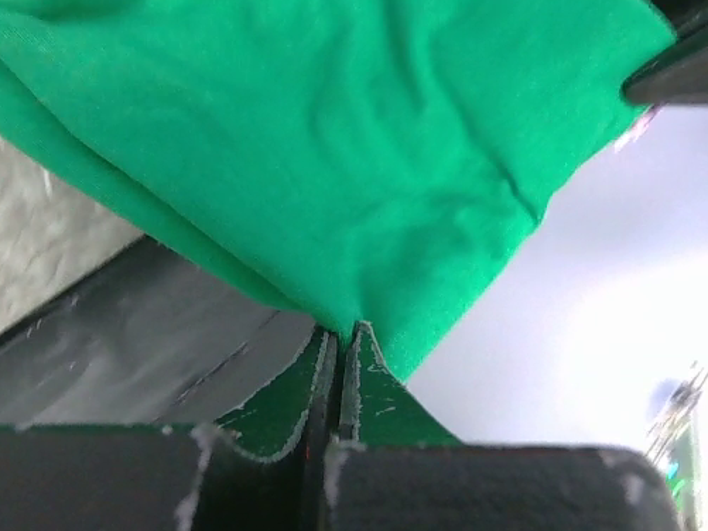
(1) The spot at (x=314, y=156) is how far from the camera?
Solution: 0.205 m
(2) What's the distance from my viewpoint to the spot at (x=255, y=41)?
Solution: 0.201 m
(3) Please determine how far apart the spot at (x=454, y=12) and the spot at (x=137, y=17) are.
Solution: 0.112 m
